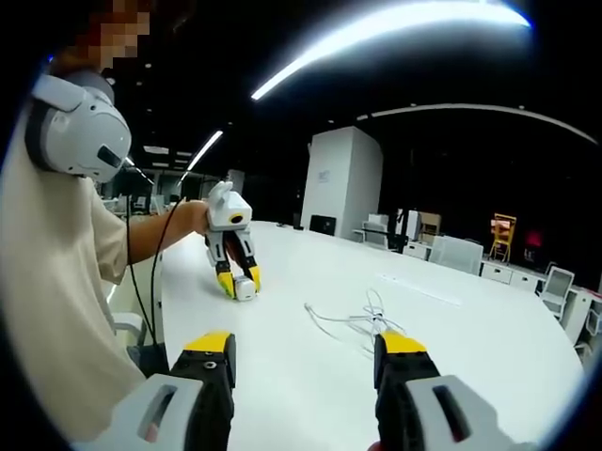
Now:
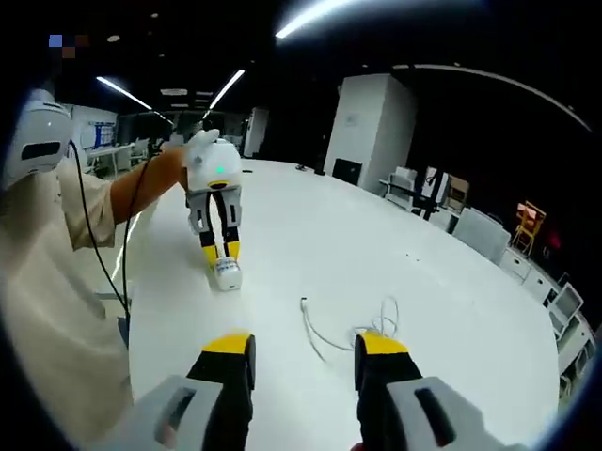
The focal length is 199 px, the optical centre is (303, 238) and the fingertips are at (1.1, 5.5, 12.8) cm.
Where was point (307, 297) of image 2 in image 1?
[310, 302]
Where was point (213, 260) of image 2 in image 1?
[229, 282]
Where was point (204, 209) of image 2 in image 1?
[221, 244]
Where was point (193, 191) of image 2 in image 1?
[216, 226]
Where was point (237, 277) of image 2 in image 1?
[252, 288]
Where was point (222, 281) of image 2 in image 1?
[240, 292]
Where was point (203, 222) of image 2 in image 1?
[221, 253]
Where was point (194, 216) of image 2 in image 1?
[213, 249]
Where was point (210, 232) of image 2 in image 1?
[226, 261]
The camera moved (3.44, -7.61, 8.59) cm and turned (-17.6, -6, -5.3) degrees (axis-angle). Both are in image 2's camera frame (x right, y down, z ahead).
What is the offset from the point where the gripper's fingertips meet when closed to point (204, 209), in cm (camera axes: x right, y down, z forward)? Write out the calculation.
Same point in image 1: (221, 244)
Lens distortion: too large to triangulate
Depth by eye: about 25.7 cm
Right of the camera: about -14.0 cm
Down from the camera: about -4.1 cm
From the fingertips = (right, down, depth) - fingertips = (-14.0, -4.1, 25.7) - (1.1, 5.5, 12.8) = (-15.1, -9.6, 12.9) cm
Between the fingers? no
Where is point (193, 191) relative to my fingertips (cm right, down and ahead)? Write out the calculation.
Same point in image 1: (216, 226)
Lens distortion: too large to triangulate
Depth by eye: about 22.9 cm
Right of the camera: about -14.5 cm
Down from the camera: about -6.3 cm
From the fingertips = (right, down, depth) - fingertips = (-14.5, -6.3, 22.9) - (1.1, 5.5, 12.8) = (-15.6, -11.8, 10.1) cm
Between the fingers? no
